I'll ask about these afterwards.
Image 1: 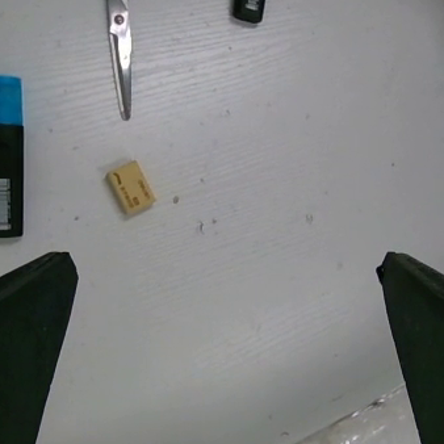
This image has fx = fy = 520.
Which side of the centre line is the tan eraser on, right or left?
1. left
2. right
1
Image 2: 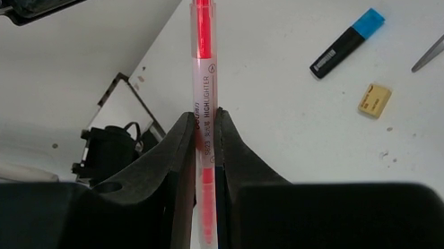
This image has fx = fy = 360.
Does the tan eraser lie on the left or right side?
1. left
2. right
2
